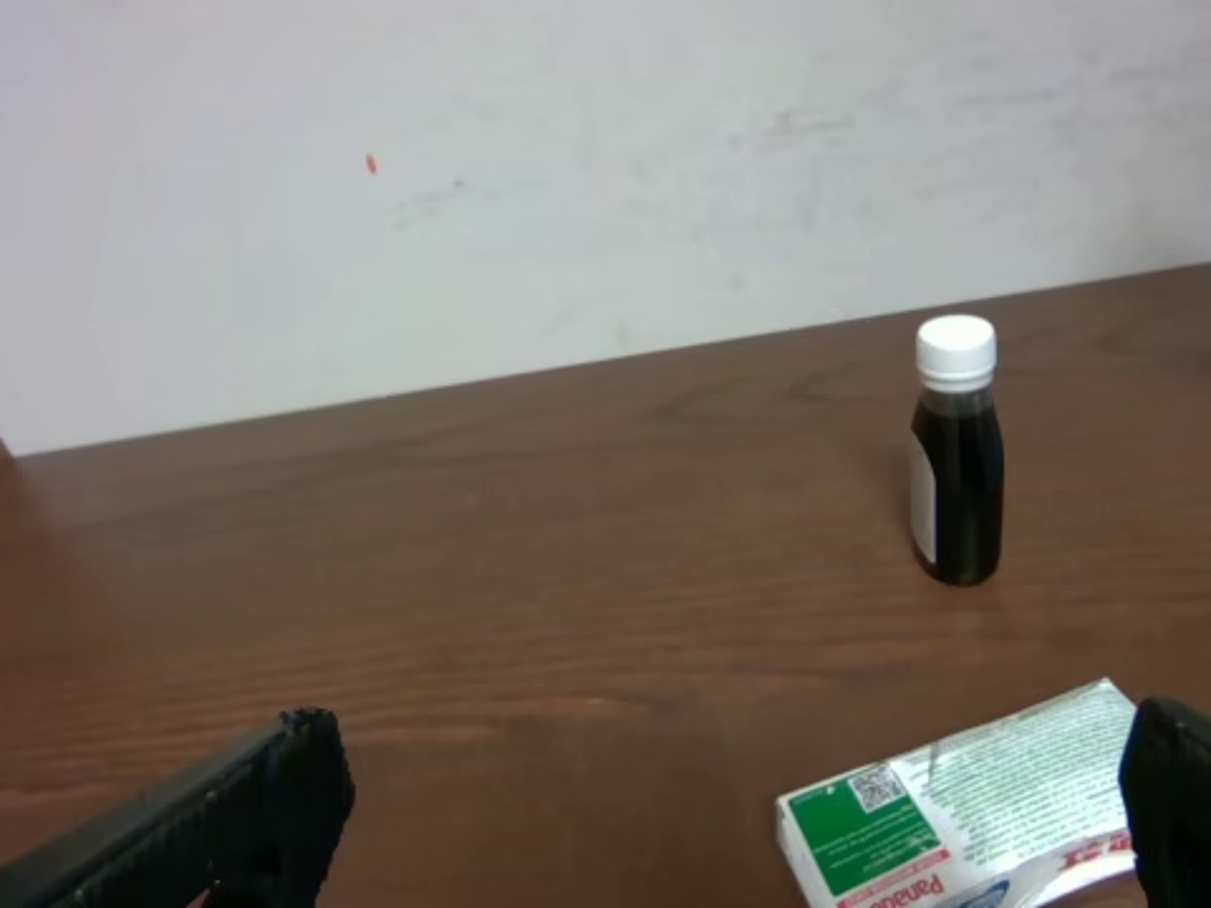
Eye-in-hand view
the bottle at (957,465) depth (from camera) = 329 millimetres
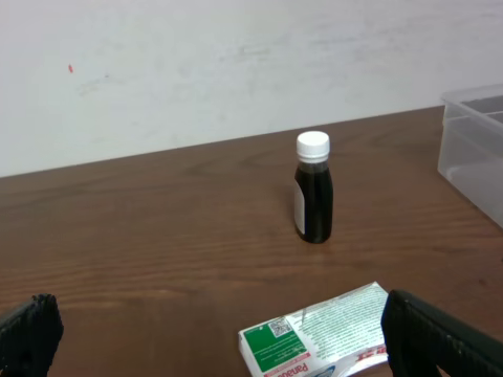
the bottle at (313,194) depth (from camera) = 329 millimetres
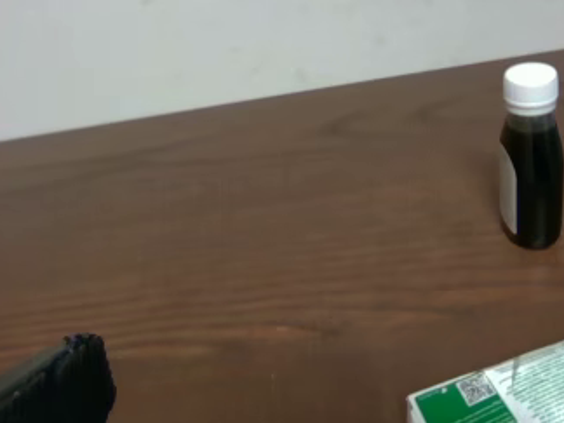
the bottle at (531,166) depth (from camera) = 329 millimetres
